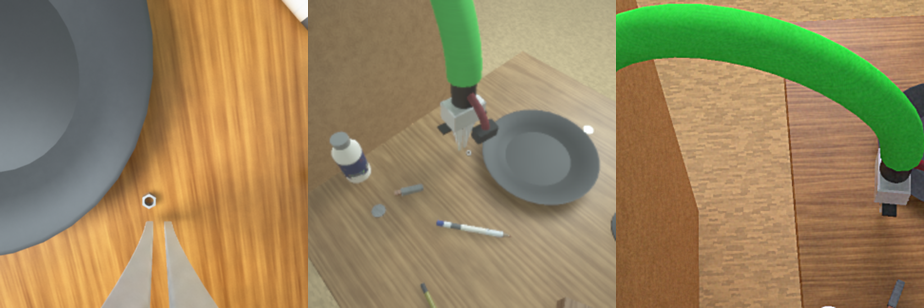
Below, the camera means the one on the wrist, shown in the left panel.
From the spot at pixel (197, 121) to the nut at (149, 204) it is 7.0 centimetres.
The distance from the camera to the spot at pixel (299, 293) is 11.9 centimetres.
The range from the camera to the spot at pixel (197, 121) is 10.6 centimetres.
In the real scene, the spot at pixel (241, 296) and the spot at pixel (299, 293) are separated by 4.7 centimetres, point to point.
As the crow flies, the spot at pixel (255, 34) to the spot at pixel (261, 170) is 9.4 centimetres.
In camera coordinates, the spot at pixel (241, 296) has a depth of 11.9 centimetres.
